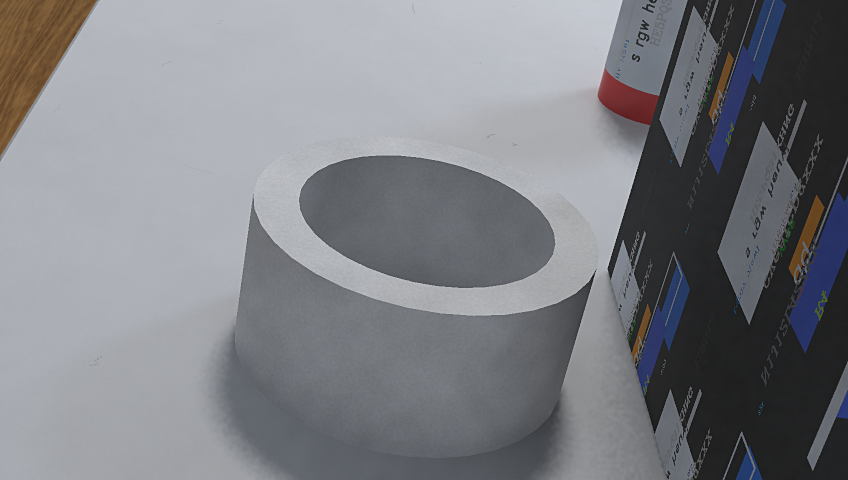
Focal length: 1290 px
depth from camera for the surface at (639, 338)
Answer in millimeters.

416 mm

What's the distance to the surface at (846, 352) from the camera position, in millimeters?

268 mm

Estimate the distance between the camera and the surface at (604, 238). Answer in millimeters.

490 mm

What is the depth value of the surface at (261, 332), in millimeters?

363 mm

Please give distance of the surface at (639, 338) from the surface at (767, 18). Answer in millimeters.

118 mm

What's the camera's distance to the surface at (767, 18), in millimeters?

343 mm

